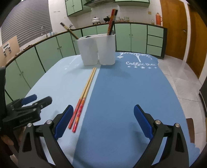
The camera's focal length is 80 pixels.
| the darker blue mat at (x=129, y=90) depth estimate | 20 cm |
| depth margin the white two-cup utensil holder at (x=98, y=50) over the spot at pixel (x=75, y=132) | 16 cm |
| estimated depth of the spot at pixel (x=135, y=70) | 27 cm |
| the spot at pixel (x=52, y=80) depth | 28 cm |
